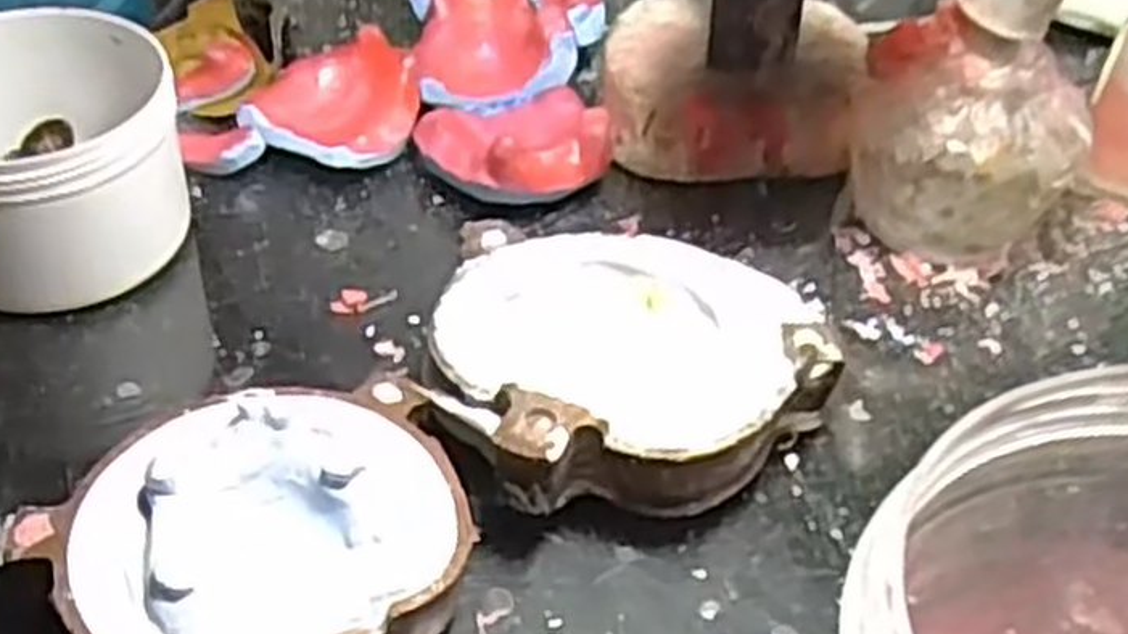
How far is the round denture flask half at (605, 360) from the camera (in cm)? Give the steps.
Opposite edges: (422, 376), (841, 376)
Physical span ≈ 12.1 cm
Span in the image = 841 - 422 = 419 px
Focal length ≈ 1240 px
Depth = focal length · physical span / span in the image = 1240 · 12.1 / 419 = 35.8 cm
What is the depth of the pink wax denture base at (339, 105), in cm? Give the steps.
Opposite edges: (238, 110), (420, 109)
Physical span ≈ 6.8 cm
Span in the image = √((420 - 238)² + (110 - 109)²) = 182 px
Depth = focal length · physical span / span in the image = 1240 · 6.8 / 182 = 46.3 cm
